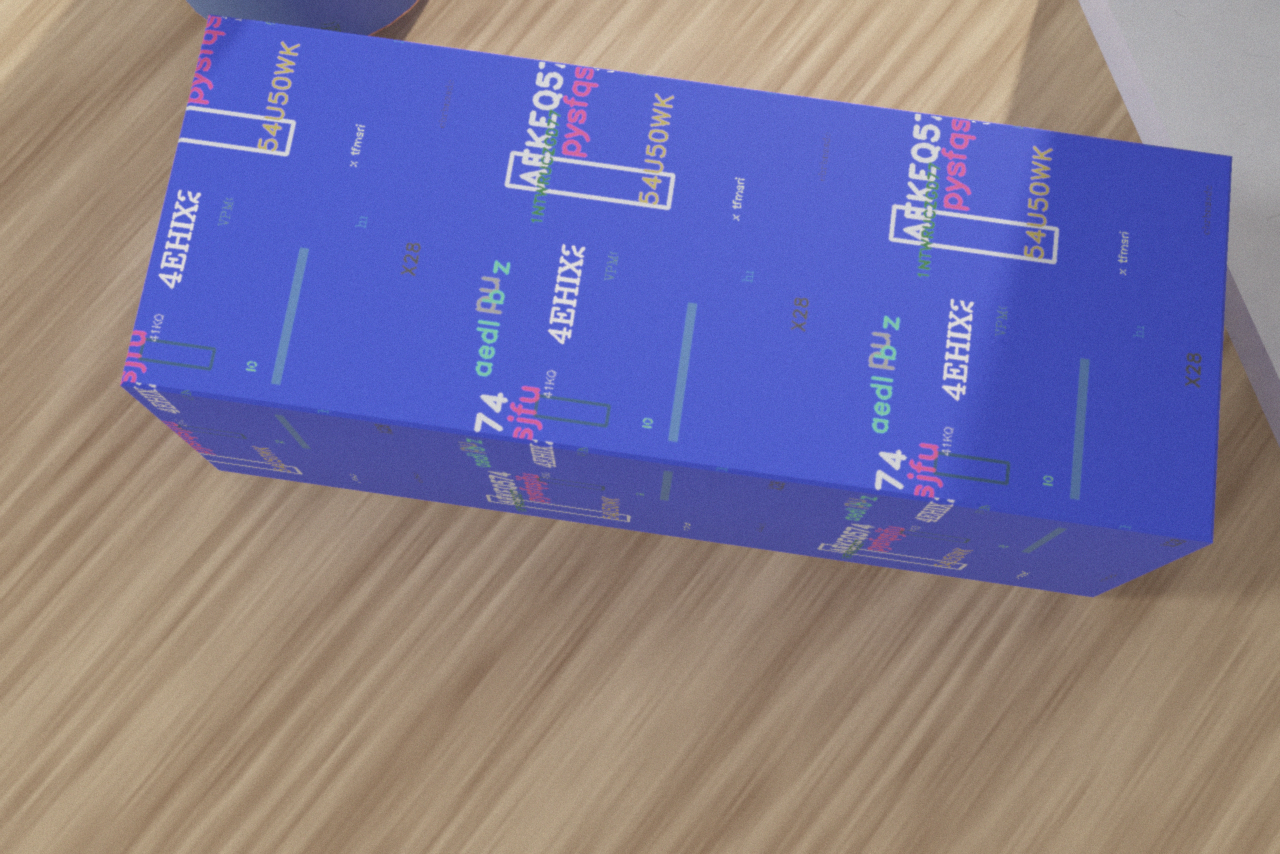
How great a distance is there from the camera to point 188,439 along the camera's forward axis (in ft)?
1.04

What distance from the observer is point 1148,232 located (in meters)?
0.29

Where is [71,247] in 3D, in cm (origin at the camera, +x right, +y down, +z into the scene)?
(-13.6, -4.3, 36.1)

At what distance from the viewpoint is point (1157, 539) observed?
0.28 metres

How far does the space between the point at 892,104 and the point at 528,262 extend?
0.13 meters

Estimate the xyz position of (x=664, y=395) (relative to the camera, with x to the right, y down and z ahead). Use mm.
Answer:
(5, -6, 278)

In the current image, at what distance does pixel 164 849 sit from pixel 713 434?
15.6cm

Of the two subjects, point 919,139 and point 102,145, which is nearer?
point 919,139

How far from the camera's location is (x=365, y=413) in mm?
277

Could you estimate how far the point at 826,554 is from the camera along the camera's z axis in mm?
339

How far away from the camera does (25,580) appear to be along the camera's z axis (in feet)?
1.12

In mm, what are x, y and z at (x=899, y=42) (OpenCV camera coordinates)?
(65, -96, 377)

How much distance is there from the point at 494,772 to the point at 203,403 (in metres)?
0.11

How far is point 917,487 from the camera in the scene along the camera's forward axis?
10.81 inches

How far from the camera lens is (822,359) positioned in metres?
0.28

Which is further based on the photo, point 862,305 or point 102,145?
point 102,145

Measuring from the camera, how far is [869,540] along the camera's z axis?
31.7 cm

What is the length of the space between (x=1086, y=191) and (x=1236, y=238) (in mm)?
82

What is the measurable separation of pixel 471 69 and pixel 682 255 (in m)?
0.06

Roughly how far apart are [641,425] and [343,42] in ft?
0.32

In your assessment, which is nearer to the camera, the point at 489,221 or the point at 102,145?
the point at 489,221
